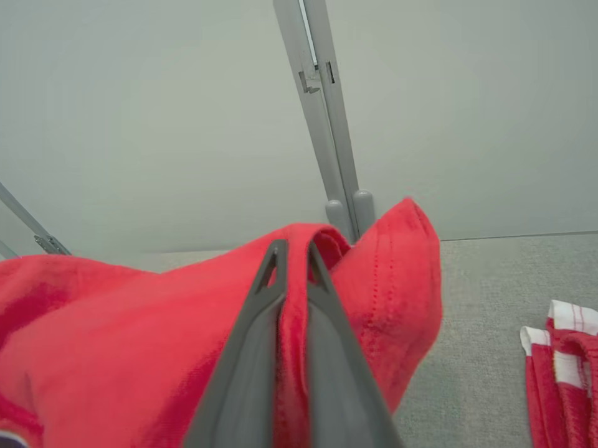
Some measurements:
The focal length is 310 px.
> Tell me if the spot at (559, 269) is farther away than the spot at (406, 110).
no
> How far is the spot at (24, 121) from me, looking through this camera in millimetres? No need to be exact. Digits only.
659
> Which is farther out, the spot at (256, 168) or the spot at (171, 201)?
spot at (171, 201)
